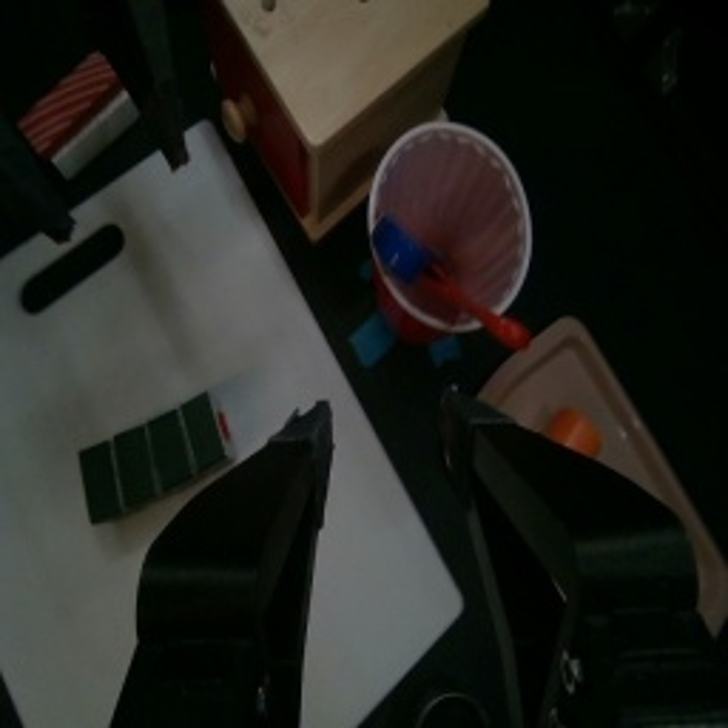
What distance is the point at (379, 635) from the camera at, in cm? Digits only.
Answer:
31.1
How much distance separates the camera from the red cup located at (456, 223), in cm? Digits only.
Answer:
31.2
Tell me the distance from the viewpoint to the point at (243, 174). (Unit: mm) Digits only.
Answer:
353
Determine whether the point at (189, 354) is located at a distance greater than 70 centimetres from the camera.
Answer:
No
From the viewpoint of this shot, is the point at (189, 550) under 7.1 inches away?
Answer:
Yes
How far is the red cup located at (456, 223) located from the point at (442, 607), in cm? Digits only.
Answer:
20.5
